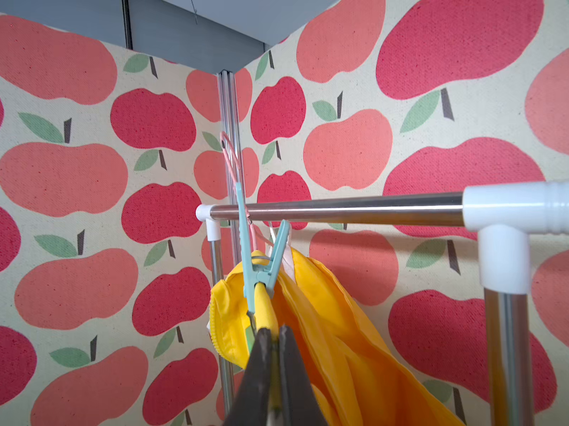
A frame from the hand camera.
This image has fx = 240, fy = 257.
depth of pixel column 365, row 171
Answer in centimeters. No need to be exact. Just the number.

44

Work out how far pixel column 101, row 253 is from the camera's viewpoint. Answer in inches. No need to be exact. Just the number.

18

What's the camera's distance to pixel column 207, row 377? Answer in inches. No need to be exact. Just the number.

24

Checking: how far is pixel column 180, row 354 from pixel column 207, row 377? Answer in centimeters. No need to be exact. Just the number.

11

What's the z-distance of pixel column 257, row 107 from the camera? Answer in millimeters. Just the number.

604

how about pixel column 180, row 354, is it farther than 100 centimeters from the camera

no

